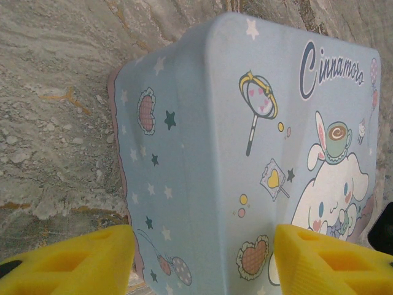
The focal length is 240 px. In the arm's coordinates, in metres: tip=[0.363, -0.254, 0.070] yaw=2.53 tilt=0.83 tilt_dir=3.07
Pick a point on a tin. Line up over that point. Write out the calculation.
Tin: at (202, 153)
Where the gripper would land: (202, 238)
Error right in the picture ≈ -0.012 m
Error up in the picture ≈ 0.034 m
Picture right, in the arm's axes = (cos(yaw), sin(yaw)) = (cos(2.53), sin(2.53)) = (-0.819, 0.574)
Picture up, in the arm's axes = (-sin(yaw), cos(yaw)) = (-0.574, -0.819)
Move = error right × picture right + error up × picture up = -0.012 × (-0.819, 0.574) + 0.034 × (-0.574, -0.819) = (-0.010, -0.035) m
Goal = tip + move = (0.363, -0.254) + (-0.010, -0.035) = (0.353, -0.289) m
Distance to move = √((-0.010)² + (-0.035)²) = 0.036 m
Lined up already (within 0.02 m)? 0.036 ≥ 0.02, so no
